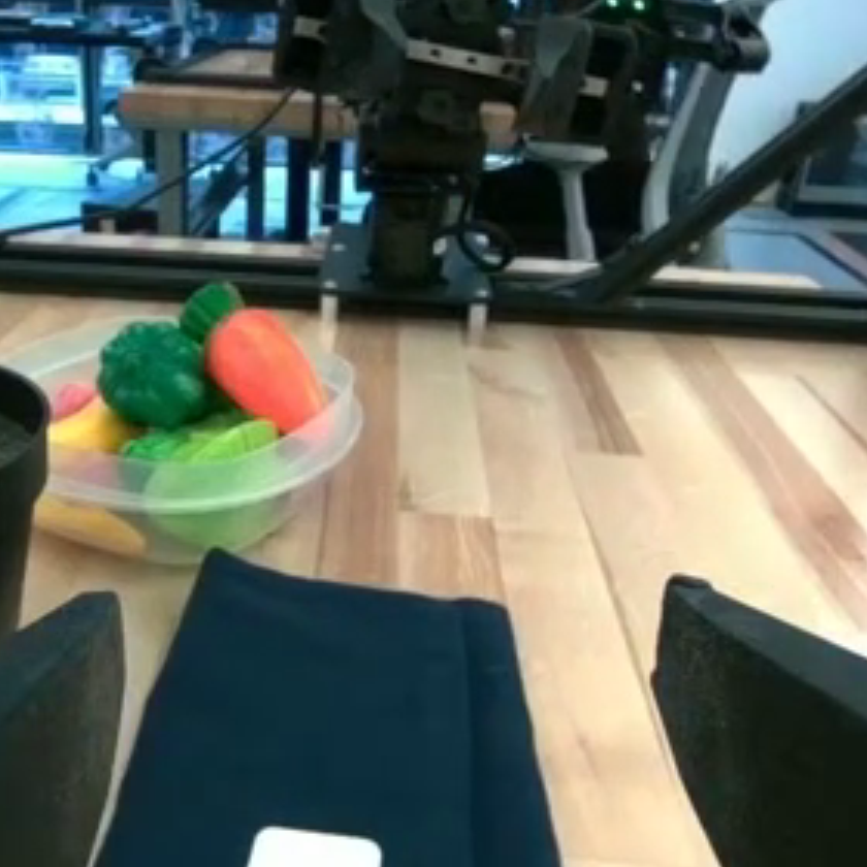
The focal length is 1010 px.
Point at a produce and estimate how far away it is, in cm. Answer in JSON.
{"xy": [150, 382], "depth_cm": 44.3}
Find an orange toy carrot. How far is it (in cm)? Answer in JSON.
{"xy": [255, 357], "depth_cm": 44.8}
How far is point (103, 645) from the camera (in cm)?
9.5
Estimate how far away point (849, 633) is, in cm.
39.7
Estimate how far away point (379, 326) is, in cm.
71.9
